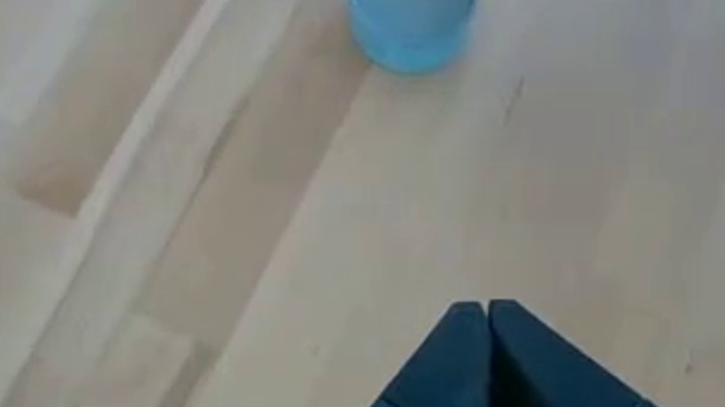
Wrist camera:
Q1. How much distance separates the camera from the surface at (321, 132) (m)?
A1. I'd estimate 0.391 metres.

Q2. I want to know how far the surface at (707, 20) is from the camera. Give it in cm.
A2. The surface at (707, 20) sits about 40.8 centimetres away.

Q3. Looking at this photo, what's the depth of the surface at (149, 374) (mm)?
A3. Somewhere near 360 millimetres.

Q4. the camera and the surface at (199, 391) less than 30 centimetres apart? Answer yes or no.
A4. no

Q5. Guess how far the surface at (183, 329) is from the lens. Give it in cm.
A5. Somewhere near 36.5 centimetres.

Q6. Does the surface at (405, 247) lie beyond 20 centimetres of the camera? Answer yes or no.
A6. yes

